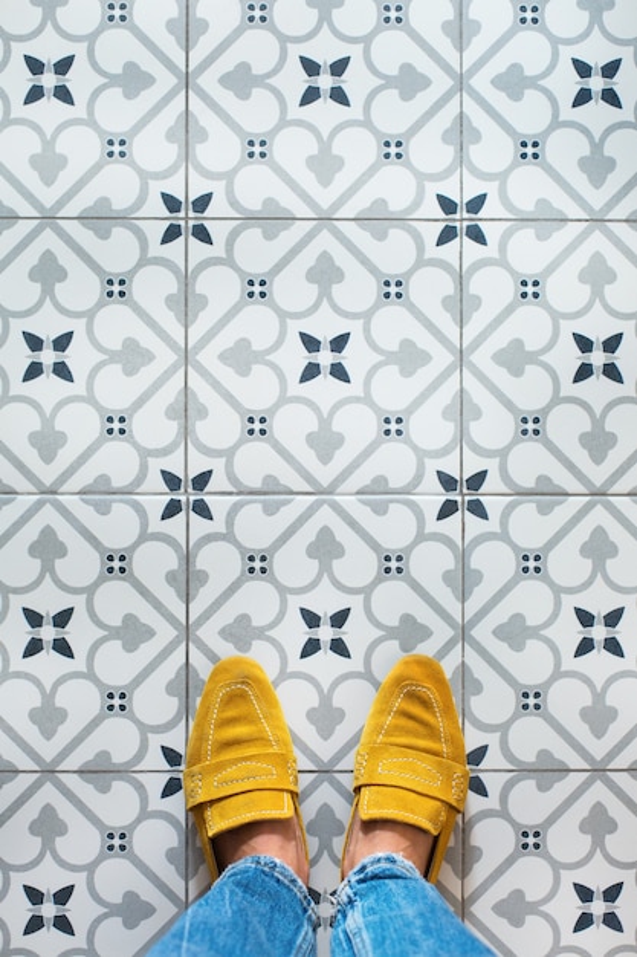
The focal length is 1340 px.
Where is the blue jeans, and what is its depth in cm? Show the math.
Location: (294, 919)
Edge pixels: (156, 944), (455, 916)
Apparent span = sqrt((455 - 156)^2 + (944 - 916)^2) = 300 px
Actual span ≈ 23.4 cm
Distance from the camera = focal length * actual span / apparent span = 1340 * 23.4 / 300 = 104.5 cm
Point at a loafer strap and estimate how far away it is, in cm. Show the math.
Location: (239, 777)
Edge pixels: (184, 786), (295, 768)
Apparent span = sqrt((295 - 184)^2 + (786 - 768)^2) = 112 px
Actual span ≈ 9.5 cm
Distance from the camera = focal length * actual span / apparent span = 1340 * 9.5 / 112 = 113.7 cm
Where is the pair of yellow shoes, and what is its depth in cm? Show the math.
Location: (384, 755)
Edge pixels: (188, 755), (463, 755)
Apparent span = 463 - 188 = 275 px
Actual span ≈ 23.3 cm
Distance from the camera = focal length * actual span / apparent span = 1340 * 23.3 / 275 = 113.5 cm
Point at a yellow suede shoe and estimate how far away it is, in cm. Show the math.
Location: (239, 755)
Edge pixels: (213, 881), (242, 658)
Apparent span = sqrt((242 - 213)^2 + (881 - 658)^2) = 225 px
Actual span ≈ 19.0 cm
Distance from the camera = focal length * actual span / apparent span = 1340 * 19.0 / 225 = 113.2 cm
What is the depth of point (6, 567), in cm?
114.4
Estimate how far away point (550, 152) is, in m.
1.155
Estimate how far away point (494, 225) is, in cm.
115.2
